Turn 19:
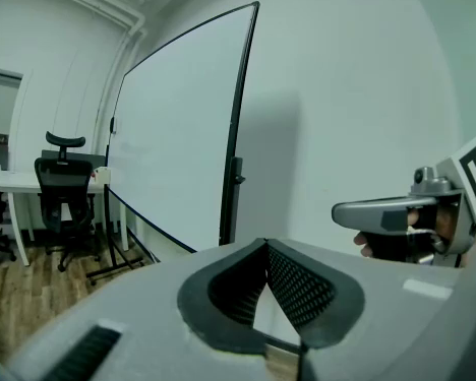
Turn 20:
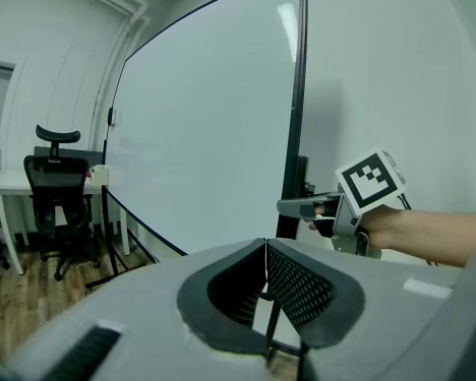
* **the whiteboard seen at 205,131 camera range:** 36.0 centimeters
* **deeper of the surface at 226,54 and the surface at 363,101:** the surface at 363,101
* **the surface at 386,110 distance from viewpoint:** 34.9 centimeters
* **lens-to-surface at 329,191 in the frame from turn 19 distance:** 55.2 centimeters
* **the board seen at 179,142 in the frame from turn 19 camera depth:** 50.3 centimeters
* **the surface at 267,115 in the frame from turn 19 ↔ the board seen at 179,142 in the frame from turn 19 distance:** 43.3 centimeters
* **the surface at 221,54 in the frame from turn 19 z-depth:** 38.4 centimeters
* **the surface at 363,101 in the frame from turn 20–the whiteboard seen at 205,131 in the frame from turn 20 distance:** 57.3 centimeters
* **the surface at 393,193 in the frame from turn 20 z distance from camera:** 12.3 centimeters
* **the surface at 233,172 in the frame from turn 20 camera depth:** 32.6 centimeters
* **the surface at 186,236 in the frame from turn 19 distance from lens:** 51.9 centimeters
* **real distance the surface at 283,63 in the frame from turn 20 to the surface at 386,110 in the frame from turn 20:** 46.2 centimeters
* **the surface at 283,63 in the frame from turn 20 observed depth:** 23.5 centimeters
